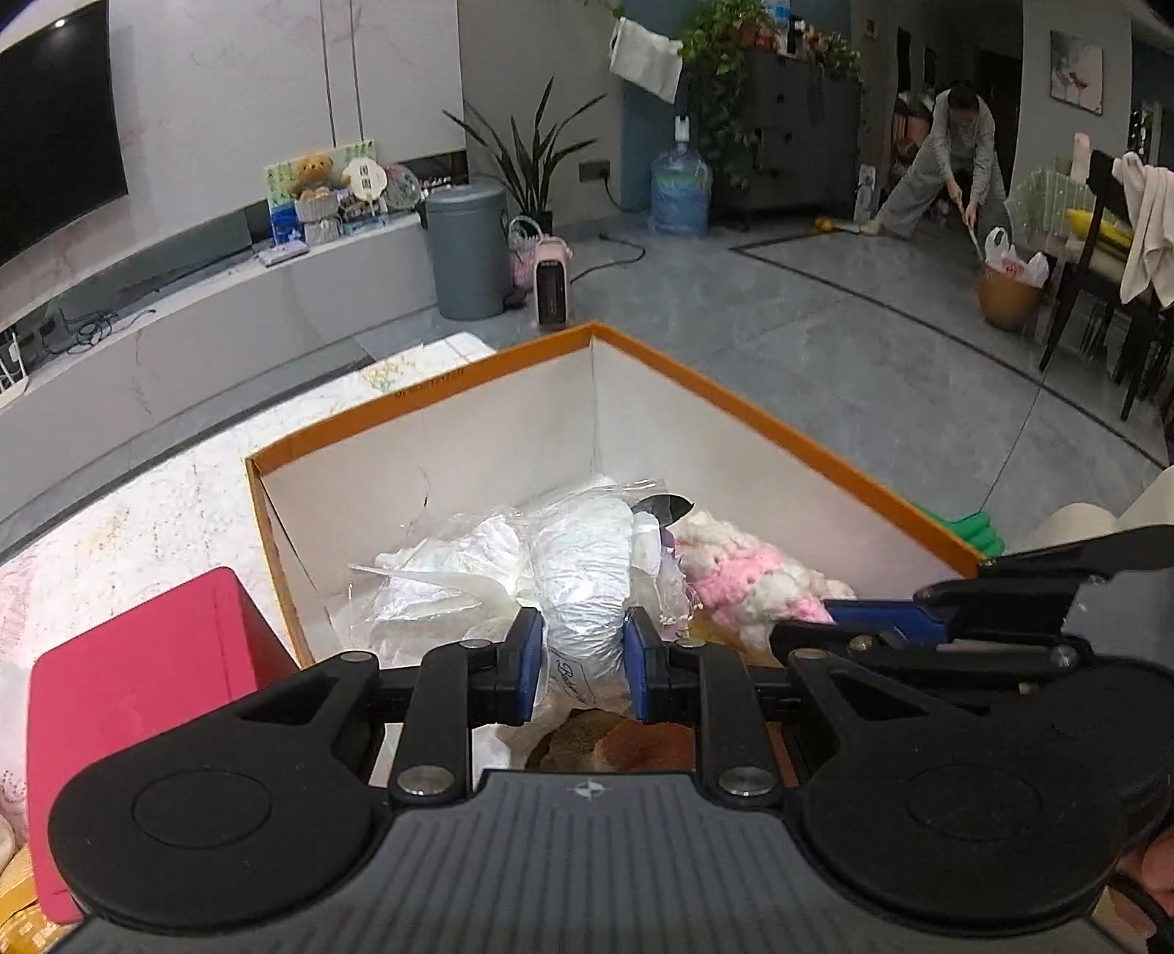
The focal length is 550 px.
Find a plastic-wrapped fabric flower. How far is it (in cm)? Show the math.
Pixel: (580, 573)
Opposite edges: (537, 598), (627, 601)
Size in the image = √((627 − 537)² + (601 − 598)²) = 90 px
True size ≈ 2.3 cm
Distance from the camera = focal length × true size ÷ size in the image = 550 × 2.3 ÷ 90 = 14.1 cm
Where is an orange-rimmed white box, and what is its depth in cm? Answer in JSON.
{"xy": [734, 401], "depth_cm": 25.2}
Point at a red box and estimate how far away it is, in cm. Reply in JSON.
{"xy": [140, 683], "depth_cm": 12.2}
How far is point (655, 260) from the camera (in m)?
1.938
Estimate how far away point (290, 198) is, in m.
1.327
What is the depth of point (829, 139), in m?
2.274
